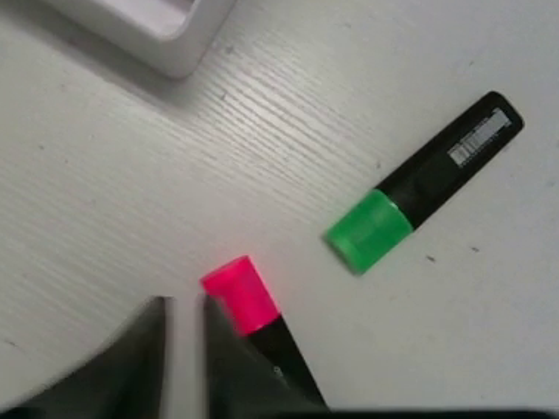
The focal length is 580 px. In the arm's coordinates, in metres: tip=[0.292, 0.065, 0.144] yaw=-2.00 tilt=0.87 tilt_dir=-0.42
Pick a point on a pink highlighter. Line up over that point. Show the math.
Pink highlighter: at (247, 297)
Where the gripper would land: (199, 274)
Error right in the picture ~ 0.023 m
Error up in the picture ~ -0.009 m
Picture right, in the arm's axes = (cos(yaw), sin(yaw)) = (cos(-2.00), sin(-2.00)) = (-0.416, -0.909)
Picture up, in the arm's axes = (-sin(yaw), cos(yaw)) = (0.909, -0.416)
Move = error right * picture right + error up * picture up = 0.023 * (-0.416, -0.909) + (-0.009) * (0.909, -0.416) = (-0.018, -0.017) m
Target = tip + move = (0.292, 0.065) + (-0.018, -0.017) = (0.274, 0.048) m
Distance to move = sqrt((-0.018)**2 + (-0.017)**2) = 0.025 m
Lined up before moving (within 0.02 m)? 0.025 >= 0.02, so no
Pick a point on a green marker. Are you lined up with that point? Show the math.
Green marker: at (424, 182)
Where the gripper would land: (199, 274)
Error right in the picture ~ 0.103 m
Error up in the picture ~ 0.044 m
Picture right, in the arm's axes = (cos(yaw), sin(yaw)) = (cos(-2.00), sin(-2.00)) = (-0.416, -0.909)
Picture up, in the arm's axes = (-sin(yaw), cos(yaw)) = (0.909, -0.416)
Move = error right * picture right + error up * picture up = 0.103 * (-0.416, -0.909) + 0.044 * (0.909, -0.416) = (-0.003, -0.112) m
Target = tip + move = (0.292, 0.065) + (-0.003, -0.112) = (0.289, -0.047) m
Distance to move = sqrt((-0.003)**2 + (-0.112)**2) = 0.112 m
Lined up (within 0.02 m)? 0.112 >= 0.02, so no
